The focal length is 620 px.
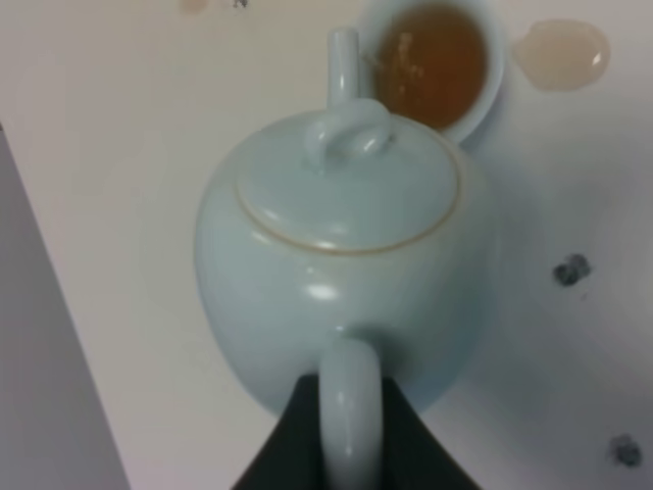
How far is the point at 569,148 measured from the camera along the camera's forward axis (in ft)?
0.723

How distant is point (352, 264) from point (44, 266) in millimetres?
478

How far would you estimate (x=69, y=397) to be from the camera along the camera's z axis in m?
0.504

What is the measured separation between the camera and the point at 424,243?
0.417ft

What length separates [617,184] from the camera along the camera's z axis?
0.214 metres

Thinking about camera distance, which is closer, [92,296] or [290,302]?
[290,302]

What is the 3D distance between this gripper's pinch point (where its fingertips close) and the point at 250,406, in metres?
0.198

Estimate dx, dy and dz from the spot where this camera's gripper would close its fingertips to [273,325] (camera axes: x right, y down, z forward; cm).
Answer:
(-1.5, -1.5, 0.0)

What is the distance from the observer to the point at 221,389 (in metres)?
0.319

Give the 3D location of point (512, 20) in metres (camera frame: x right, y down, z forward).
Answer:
(0.065, -0.082, 0.225)

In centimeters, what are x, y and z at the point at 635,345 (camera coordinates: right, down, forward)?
(10.5, 3.3, 21.6)

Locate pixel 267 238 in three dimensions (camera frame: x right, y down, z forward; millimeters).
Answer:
(-13, -2, 126)

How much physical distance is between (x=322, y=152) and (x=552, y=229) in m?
0.128

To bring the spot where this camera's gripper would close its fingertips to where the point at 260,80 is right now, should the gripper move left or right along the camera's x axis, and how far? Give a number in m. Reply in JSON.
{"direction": "left", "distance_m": 0.036}

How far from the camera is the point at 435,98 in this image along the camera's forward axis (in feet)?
0.705

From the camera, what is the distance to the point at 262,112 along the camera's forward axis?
28.6cm

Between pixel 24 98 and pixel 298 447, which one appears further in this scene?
pixel 24 98

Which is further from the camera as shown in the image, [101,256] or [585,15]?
[101,256]

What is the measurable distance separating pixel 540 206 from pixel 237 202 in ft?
0.447

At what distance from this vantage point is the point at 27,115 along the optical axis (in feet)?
1.239

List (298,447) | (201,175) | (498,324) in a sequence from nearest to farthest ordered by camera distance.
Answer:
(298,447) → (498,324) → (201,175)

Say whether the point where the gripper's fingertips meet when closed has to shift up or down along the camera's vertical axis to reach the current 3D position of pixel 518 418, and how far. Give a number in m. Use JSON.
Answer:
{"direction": "down", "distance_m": 0.035}

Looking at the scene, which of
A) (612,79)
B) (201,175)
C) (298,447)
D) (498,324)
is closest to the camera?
(298,447)

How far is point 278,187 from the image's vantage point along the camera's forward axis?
0.130 m

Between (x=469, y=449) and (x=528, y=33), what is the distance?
6.34 inches

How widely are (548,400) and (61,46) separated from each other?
0.314 metres
